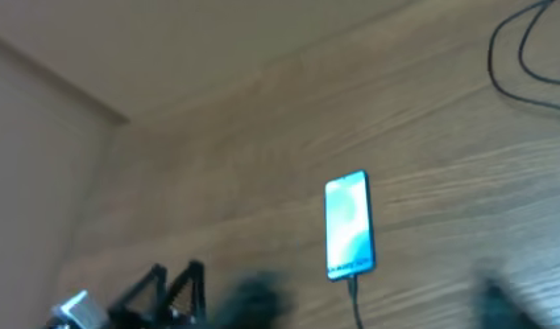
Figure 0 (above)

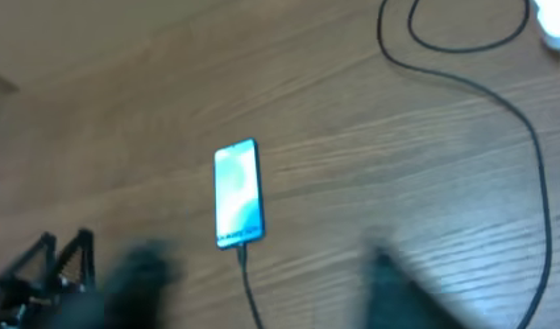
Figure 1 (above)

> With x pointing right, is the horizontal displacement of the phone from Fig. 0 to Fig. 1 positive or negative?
Negative.
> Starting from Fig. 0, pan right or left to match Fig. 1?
Right.
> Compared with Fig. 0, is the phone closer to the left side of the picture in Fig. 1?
Yes.
